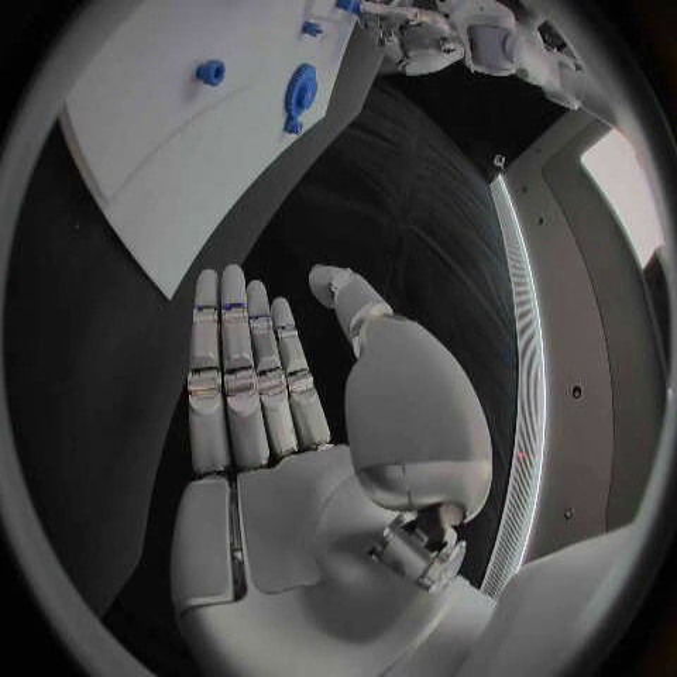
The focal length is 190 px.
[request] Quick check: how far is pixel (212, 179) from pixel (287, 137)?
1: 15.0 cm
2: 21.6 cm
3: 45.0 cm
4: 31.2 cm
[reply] 1
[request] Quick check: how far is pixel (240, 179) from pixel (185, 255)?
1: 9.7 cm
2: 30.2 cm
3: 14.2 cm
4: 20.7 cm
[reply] 1
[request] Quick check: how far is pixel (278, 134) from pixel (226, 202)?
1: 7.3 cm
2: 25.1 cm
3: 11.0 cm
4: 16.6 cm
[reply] 3
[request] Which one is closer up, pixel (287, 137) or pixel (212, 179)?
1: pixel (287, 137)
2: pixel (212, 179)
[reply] 2
